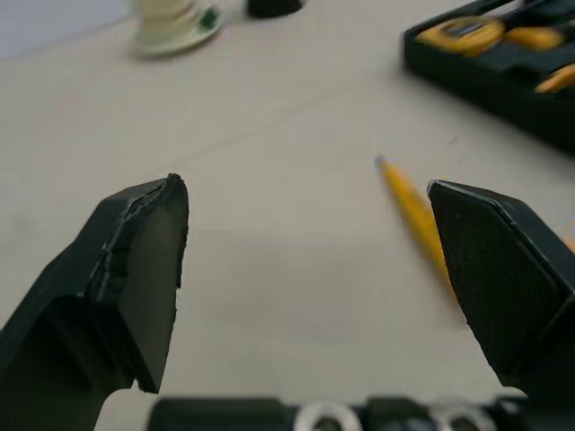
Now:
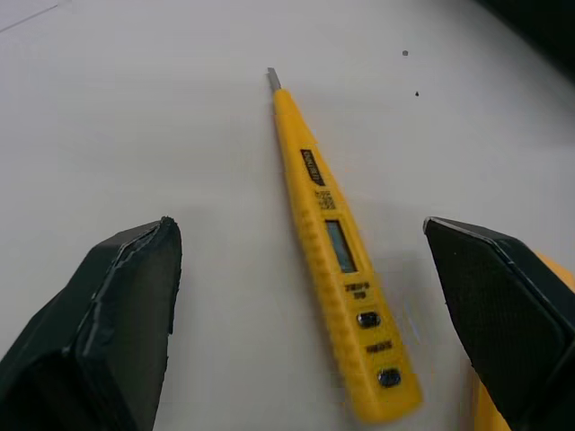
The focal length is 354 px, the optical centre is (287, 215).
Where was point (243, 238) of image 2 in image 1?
[387, 282]
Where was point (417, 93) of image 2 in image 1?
hidden
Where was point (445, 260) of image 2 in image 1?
on the gripper
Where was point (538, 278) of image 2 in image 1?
on the gripper
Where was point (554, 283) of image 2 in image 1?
on the gripper
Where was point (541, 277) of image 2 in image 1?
on the gripper
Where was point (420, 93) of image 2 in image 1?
hidden
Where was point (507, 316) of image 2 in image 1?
on the gripper
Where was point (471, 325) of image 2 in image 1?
on the gripper
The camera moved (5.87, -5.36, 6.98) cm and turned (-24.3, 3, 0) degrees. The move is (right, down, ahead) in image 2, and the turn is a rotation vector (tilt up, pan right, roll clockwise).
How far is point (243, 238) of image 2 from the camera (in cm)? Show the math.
Same point in image 1: (387, 282)
Lens distortion: small
Corrected for the turn = (387, 282) rotated by (24.3, -3, 0) degrees = (368, 130)
Parallax in x = 368 - 243 = 125 px
Pixels from centre = 368 - 287 = 81 px
Depth = (focal length × move right - pixels from centre × move ahead) / parallax = (354 × 5.87 - 81 × 6.98) / 125 = (2077.98 - 565.38) / 125 = 1512.6 / 125 = 12.1 cm
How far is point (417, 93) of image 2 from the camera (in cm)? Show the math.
Same point in image 1: hidden, so can't triangulate
Estimated depth ≈ 14.9 cm
